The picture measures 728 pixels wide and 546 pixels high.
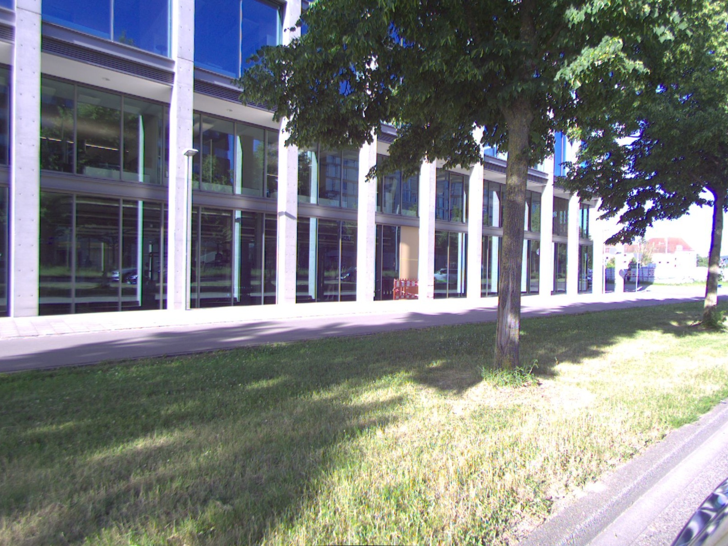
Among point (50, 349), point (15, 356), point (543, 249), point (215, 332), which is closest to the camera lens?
point (15, 356)

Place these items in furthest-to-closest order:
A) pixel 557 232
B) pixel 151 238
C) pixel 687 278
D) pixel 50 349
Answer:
pixel 687 278 → pixel 557 232 → pixel 151 238 → pixel 50 349

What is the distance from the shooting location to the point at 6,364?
6.55m

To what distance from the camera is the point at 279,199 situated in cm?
1607

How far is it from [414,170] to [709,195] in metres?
12.4

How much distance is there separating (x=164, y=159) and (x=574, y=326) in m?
13.5

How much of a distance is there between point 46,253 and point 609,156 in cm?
1633

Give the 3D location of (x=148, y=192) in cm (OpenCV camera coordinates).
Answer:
(-697, -251, 1459)

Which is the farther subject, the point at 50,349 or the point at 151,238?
the point at 151,238

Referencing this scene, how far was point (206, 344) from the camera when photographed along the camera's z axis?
8.32 m

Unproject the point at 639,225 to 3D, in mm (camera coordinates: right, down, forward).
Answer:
(8382, -1395, 13728)

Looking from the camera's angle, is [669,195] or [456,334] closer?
[456,334]

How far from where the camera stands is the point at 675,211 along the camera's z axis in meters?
14.7

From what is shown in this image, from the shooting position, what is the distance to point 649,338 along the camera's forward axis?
9.60 metres

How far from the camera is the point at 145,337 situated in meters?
8.86

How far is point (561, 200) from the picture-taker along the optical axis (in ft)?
107

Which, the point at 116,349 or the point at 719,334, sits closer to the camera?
the point at 116,349

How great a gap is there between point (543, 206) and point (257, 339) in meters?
23.9

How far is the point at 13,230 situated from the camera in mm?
10901

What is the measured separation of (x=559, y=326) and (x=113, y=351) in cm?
982

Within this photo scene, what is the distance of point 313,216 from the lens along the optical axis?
20.9 metres

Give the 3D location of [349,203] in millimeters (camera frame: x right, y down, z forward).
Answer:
(-691, -3128, 21157)

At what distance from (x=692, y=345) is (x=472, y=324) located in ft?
15.1
